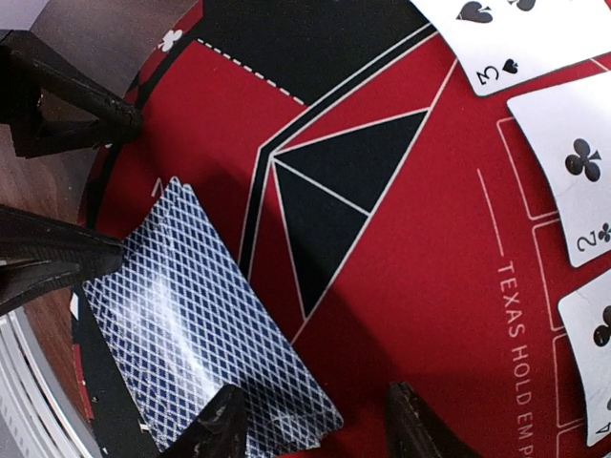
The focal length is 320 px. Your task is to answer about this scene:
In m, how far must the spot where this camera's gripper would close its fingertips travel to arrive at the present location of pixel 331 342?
0.02

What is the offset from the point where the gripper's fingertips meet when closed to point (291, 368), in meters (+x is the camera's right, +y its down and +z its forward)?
(-0.007, -0.013, -0.004)

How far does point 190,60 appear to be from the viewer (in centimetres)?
13.4

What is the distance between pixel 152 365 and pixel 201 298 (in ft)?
0.12

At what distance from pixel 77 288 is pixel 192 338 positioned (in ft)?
0.32

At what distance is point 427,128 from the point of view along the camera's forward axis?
0.328 ft

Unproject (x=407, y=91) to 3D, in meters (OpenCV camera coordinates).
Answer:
(0.034, -0.047, 0.103)

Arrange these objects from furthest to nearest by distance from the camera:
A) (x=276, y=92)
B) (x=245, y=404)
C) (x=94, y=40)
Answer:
(x=94, y=40) > (x=276, y=92) > (x=245, y=404)

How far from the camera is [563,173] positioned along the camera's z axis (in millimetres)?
80

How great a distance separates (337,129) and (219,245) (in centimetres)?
5.6

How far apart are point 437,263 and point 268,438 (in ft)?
0.25

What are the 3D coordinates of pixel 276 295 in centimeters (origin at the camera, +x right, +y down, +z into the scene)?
(-1.1, 2.4, 10.8)

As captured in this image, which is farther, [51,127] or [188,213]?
[51,127]

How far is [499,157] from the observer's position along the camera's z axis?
0.301ft

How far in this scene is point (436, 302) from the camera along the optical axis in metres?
0.09

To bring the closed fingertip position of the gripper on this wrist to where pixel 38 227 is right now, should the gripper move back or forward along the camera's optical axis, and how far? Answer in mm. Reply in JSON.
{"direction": "back", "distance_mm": 21}

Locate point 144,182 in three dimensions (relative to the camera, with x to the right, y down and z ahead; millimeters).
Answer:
(-74, -19, 132)

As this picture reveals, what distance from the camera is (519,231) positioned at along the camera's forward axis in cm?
8.8

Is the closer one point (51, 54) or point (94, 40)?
point (51, 54)

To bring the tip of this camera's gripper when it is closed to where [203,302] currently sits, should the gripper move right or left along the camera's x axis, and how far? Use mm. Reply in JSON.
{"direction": "left", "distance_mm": 35}

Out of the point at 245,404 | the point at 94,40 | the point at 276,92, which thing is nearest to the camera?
the point at 245,404

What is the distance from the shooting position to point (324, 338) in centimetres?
10.2

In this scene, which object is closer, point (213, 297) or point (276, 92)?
point (213, 297)

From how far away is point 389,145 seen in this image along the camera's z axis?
10.3cm

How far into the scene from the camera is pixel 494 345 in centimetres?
8.6

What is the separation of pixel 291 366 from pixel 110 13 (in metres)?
0.26

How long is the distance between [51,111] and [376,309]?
254mm
